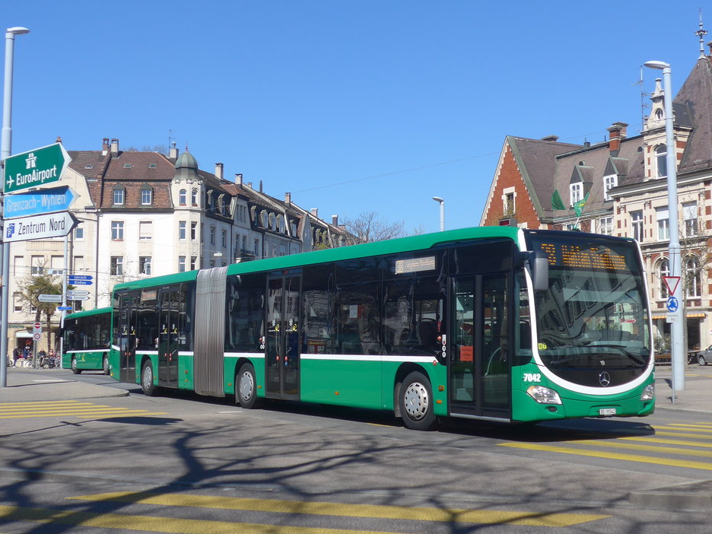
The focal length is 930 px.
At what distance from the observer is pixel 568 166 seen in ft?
233

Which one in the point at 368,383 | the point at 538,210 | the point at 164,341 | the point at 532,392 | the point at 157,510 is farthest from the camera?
the point at 538,210

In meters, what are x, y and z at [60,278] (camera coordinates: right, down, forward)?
(-22.51, 0.90, 71.42)

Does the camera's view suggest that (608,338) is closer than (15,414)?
Yes

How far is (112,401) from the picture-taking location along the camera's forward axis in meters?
22.0

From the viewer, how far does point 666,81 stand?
2540 centimetres

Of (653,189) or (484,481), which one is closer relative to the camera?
(484,481)

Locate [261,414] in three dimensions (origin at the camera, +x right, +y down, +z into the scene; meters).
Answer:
(-1.90, 2.95, 18.73)

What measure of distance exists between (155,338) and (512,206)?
48.8 m

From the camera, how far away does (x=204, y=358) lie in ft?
73.0

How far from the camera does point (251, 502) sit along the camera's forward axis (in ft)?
27.2

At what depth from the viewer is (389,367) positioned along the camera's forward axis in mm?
15645

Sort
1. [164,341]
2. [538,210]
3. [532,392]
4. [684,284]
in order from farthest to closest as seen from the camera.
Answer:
1. [538,210]
2. [684,284]
3. [164,341]
4. [532,392]

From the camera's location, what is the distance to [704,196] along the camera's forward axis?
54.4m

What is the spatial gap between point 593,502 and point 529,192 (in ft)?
205

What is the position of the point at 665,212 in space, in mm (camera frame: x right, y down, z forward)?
(19235, -3382, 57623)

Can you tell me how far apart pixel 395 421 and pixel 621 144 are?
5383 cm

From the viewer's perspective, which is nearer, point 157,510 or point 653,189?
point 157,510

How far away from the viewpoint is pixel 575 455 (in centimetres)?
1165

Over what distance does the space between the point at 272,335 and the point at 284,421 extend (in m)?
3.28

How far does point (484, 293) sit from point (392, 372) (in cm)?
262

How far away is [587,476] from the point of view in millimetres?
9558

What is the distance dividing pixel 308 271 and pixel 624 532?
12.1 m
